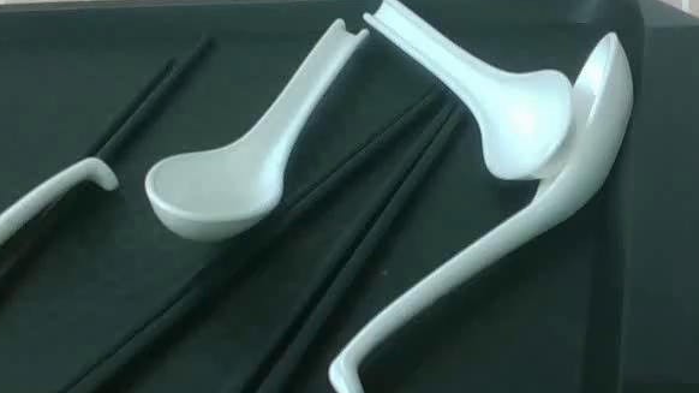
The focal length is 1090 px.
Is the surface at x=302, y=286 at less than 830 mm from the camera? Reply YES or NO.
YES.
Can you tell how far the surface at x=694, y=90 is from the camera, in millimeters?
380 mm.
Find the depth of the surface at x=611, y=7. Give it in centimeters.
46.3 cm.
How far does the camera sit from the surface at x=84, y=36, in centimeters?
54.4 cm.
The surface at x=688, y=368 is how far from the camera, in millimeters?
279 mm.
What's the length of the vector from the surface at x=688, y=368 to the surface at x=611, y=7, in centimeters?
22.4 cm.
